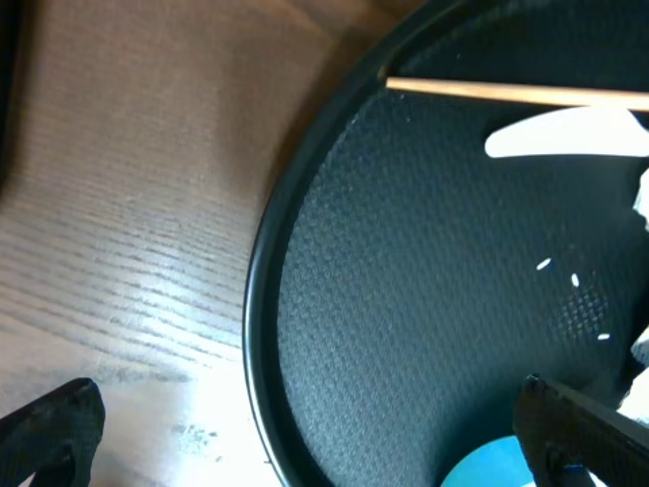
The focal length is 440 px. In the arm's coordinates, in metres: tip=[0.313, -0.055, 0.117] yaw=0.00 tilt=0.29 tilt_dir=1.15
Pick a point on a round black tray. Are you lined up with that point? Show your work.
Round black tray: pixel (407, 315)
Going straight down, the gripper lands at: (279, 266)
Gap right in the image ≈ 0.066 m
Gap up in the image ≈ -0.029 m
Image right, in the arm's axes = (cos(yaw), sin(yaw)) = (cos(0.00), sin(0.00)) = (1.000, 0.000)
Image up, in the arm's axes = (-sin(yaw), cos(yaw)) = (0.000, 1.000)
Move = gap right * image right + gap up * image up = 0.066 * (1.000, 0.000) + (-0.029) * (0.000, 1.000) = (0.066, -0.029) m
Target = tip + move = (0.313, -0.055) + (0.066, -0.029) = (0.379, -0.084) m
Distance to move = sqrt(0.066^2 + (-0.029)^2) = 0.072 m
Lined up (within 0.02 m)? 0.072 >= 0.02, so no
